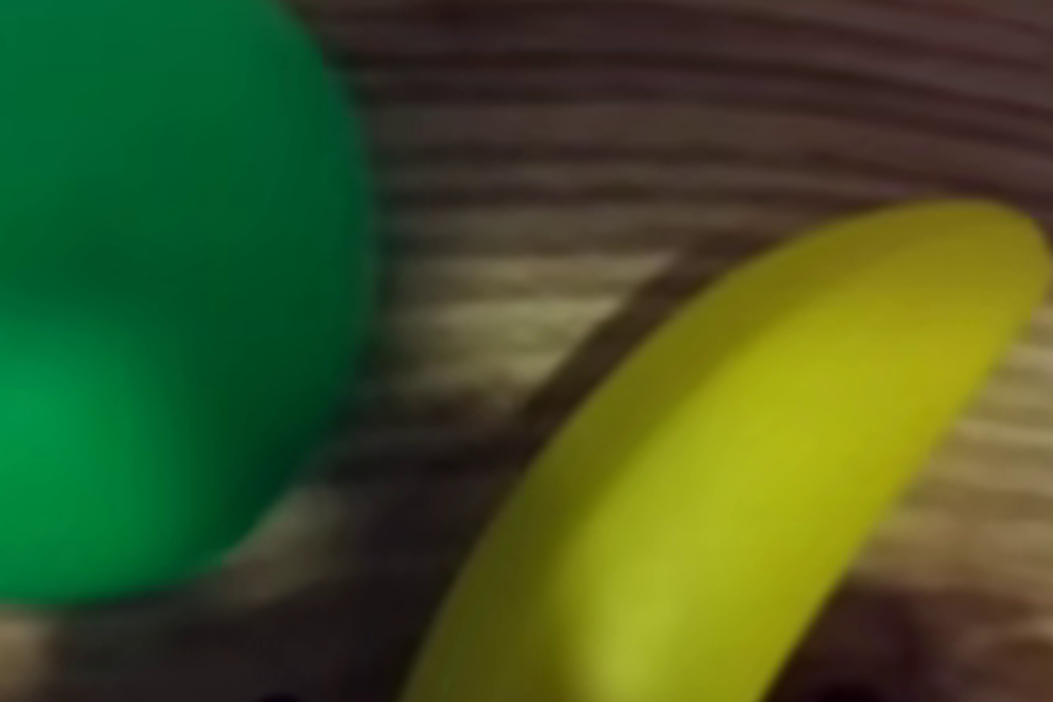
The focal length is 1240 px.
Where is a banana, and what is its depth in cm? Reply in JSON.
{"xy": [716, 520], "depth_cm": 10.5}
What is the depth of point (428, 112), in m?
0.132
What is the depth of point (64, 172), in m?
0.083
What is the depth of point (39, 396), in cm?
8.7
